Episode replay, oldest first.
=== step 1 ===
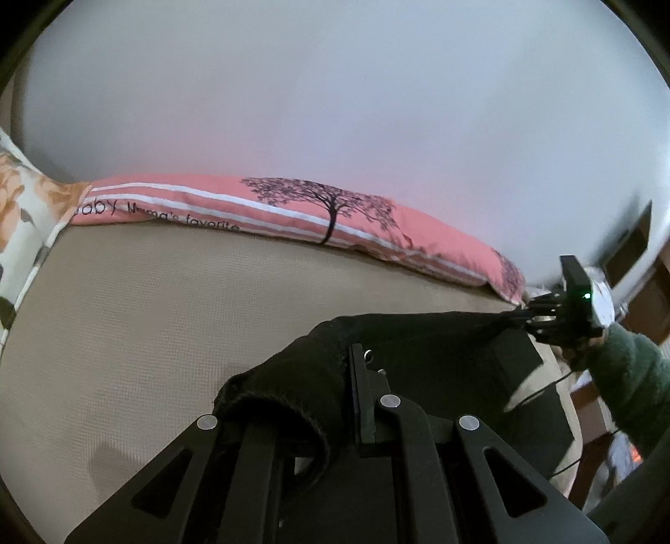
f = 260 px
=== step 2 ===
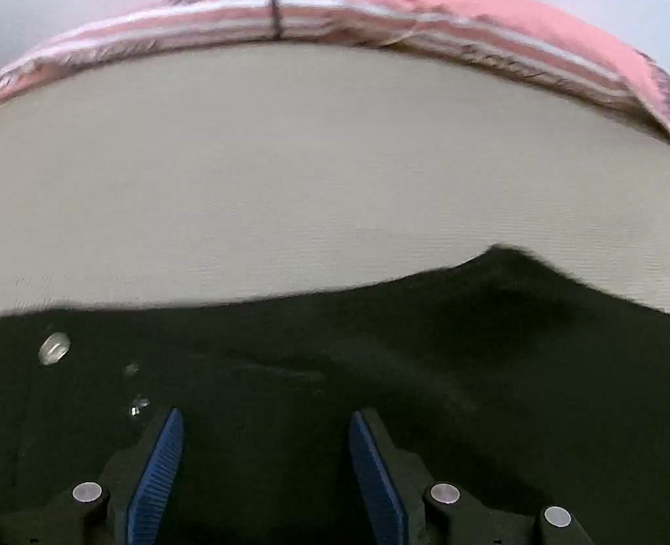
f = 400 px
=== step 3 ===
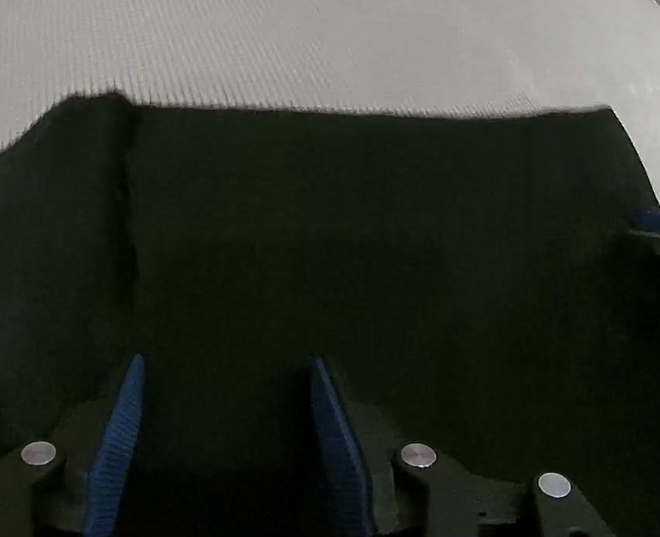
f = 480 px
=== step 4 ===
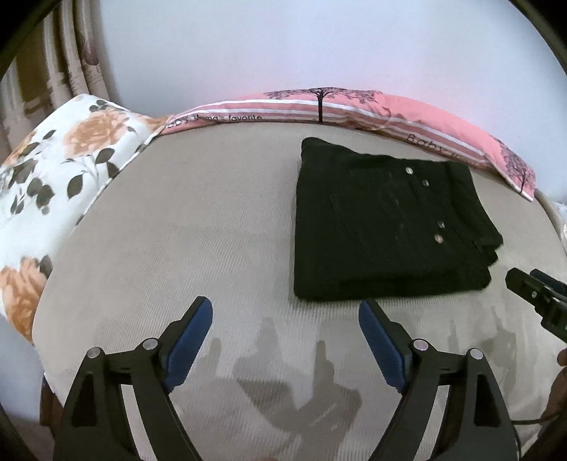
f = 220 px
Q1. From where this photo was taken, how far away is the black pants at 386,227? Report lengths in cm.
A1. 21.4 cm

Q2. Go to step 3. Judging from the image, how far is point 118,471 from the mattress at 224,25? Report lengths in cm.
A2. 18.6 cm

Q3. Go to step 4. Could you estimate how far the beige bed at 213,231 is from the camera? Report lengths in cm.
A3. 25.2 cm

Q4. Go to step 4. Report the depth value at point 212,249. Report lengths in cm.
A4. 23.6 cm

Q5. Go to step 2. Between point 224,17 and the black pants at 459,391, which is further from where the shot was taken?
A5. point 224,17

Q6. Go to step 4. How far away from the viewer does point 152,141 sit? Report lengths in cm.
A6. 42.5 cm

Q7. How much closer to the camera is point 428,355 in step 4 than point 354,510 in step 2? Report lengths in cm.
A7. 4.2 cm

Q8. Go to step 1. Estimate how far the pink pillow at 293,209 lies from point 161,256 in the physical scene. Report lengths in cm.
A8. 18.0 cm

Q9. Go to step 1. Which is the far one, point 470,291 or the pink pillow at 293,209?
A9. point 470,291

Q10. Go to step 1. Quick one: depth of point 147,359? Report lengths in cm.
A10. 18.5 cm

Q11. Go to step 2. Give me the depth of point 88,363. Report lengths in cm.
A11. 11.9 cm

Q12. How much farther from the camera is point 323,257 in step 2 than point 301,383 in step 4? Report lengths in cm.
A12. 4.4 cm

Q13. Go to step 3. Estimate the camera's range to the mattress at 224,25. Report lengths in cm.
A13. 19.2 cm

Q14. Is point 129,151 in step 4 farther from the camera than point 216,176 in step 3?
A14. yes

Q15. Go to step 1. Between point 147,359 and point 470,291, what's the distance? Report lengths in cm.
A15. 59.6 cm

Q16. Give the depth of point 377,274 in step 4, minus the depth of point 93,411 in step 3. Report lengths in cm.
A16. 8.9 cm

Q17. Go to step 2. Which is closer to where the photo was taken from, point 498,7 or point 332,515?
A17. point 332,515

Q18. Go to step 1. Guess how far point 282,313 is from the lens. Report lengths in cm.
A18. 28.5 cm

